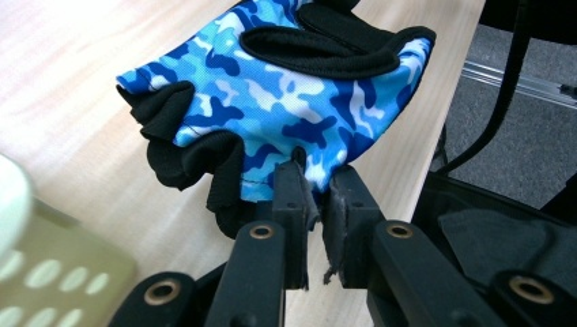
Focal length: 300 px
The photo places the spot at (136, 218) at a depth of 0.156m.
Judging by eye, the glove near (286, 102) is 0.085m from the camera.
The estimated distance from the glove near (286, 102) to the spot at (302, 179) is 0.023m.
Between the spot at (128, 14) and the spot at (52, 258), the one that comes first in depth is the spot at (52, 258).
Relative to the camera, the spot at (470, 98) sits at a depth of 1.058m.
